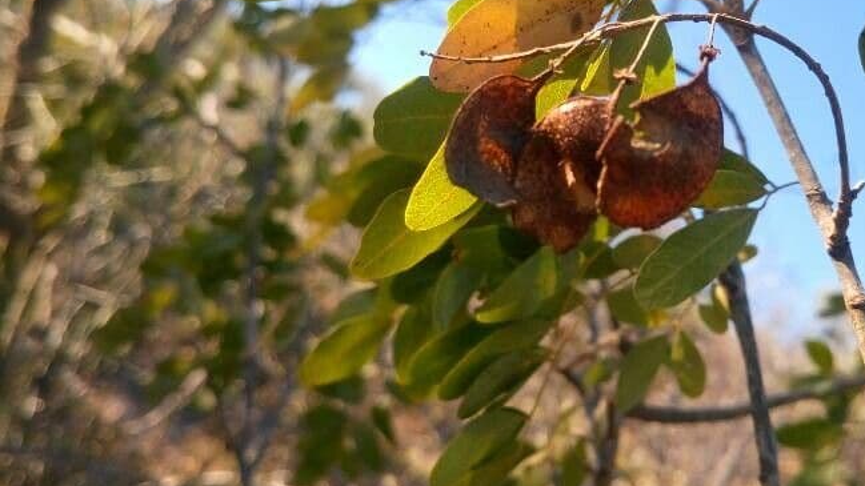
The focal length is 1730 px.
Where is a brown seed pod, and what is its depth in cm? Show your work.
Position in the image: (661, 155)
Opposite edges: (615, 224), (709, 85)
Size in pixels = √((709 − 615)² + (224 − 85)²) = 168 px
True size ≈ 3.4 cm
Depth = focal length × true size / size in pixels = 1730 × 3.4 / 168 = 35.0 cm
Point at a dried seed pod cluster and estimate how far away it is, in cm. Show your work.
Position in the image: (584, 155)
Opposite edges: (445, 159), (721, 152)
Size in pixels = √((721 − 445)² + (159 − 152)²) = 276 px
True size ≈ 5.6 cm
Depth = focal length × true size / size in pixels = 1730 × 5.6 / 276 = 35.1 cm
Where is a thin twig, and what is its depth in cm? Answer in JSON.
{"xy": [843, 262], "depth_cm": 34.6}
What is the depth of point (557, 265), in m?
0.422
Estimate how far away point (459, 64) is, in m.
0.351
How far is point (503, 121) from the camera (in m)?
0.351
